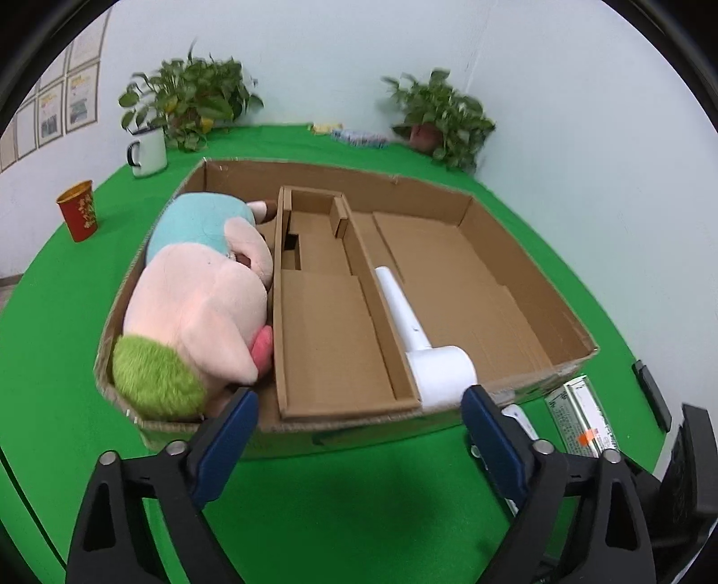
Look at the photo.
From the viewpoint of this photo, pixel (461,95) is 964 millimetres away.
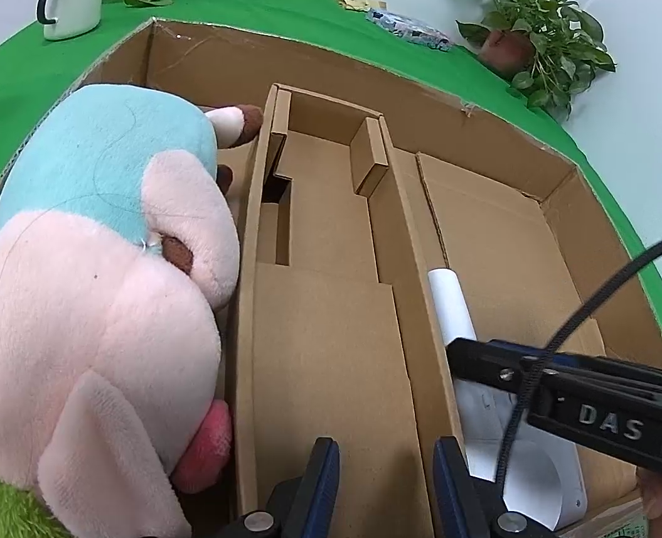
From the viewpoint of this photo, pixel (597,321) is 337 millimetres away.
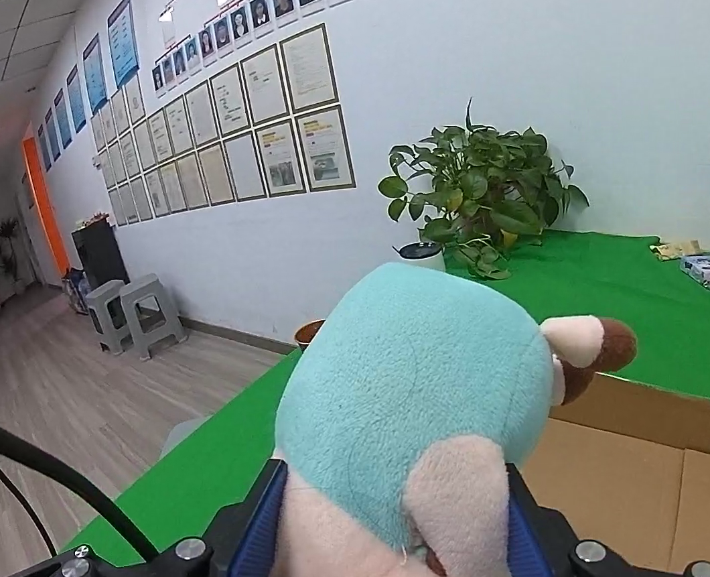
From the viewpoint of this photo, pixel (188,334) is 2488 millimetres away.
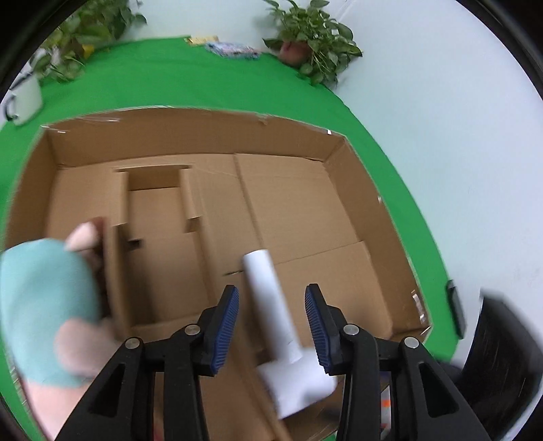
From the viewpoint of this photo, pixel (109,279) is 118 millimetres away.
